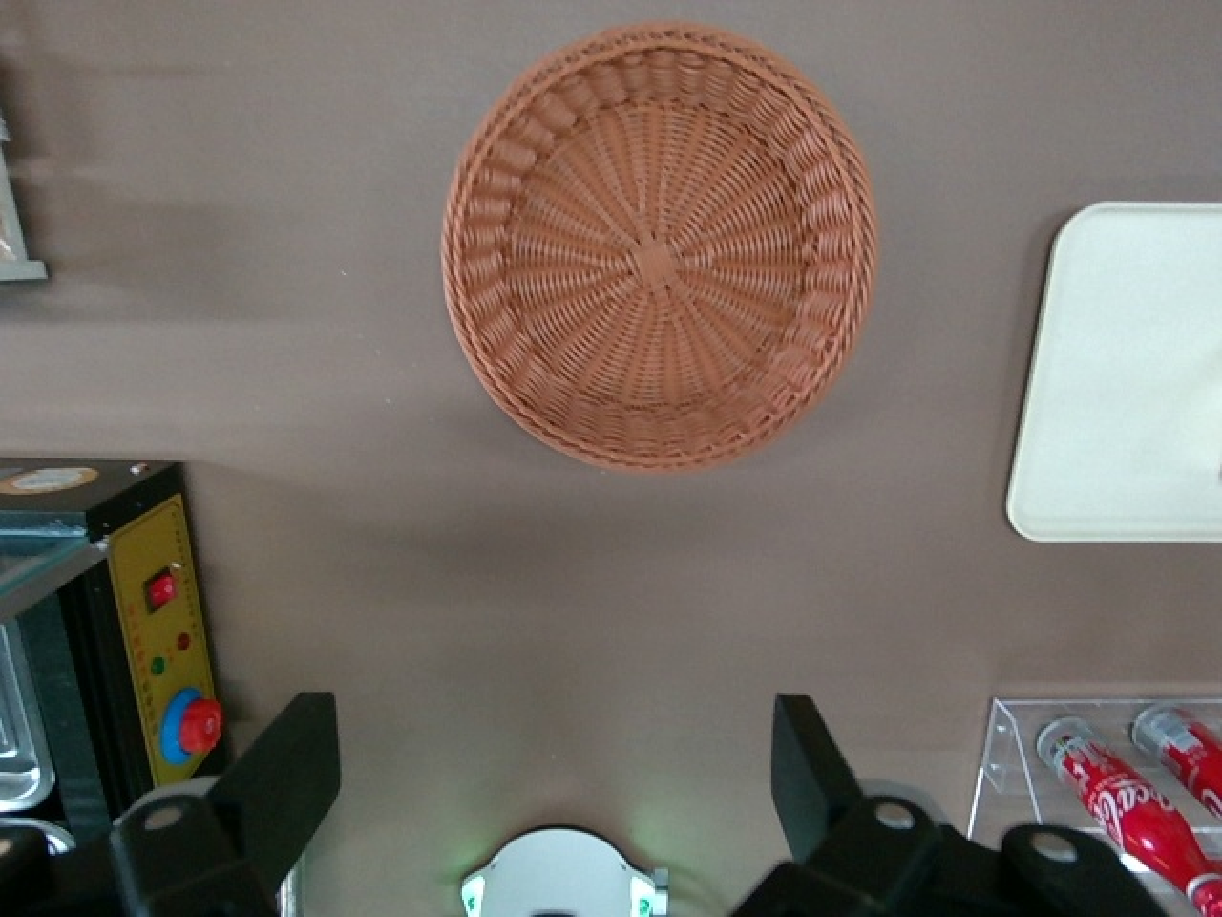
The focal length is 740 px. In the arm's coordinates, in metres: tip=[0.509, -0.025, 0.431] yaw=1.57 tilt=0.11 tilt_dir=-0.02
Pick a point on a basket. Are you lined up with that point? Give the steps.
Basket: at (659, 245)
Spot straight below the gripper: (598, 386)
Offset right in the picture ≈ 0.046 m
Offset up in the picture ≈ 0.104 m
Picture right, in the arm's axes = (cos(yaw), sin(yaw)) = (cos(1.57), sin(1.57)) = (0.001, 1.000)
Picture up, in the arm's axes = (-sin(yaw), cos(yaw)) = (-1.000, 0.001)
Move = offset right * picture right + offset up * picture up = 0.046 * (0.001, 1.000) + 0.104 * (-1.000, 0.001) = (-0.104, 0.046) m
New position = tip + move = (0.509, -0.025) + (-0.104, 0.046) = (0.405, 0.021) m
Length of the move = sqrt((-0.104)^2 + 0.046^2) = 0.114 m
Lined up (within 0.02 m)? 0.114 >= 0.02, so no
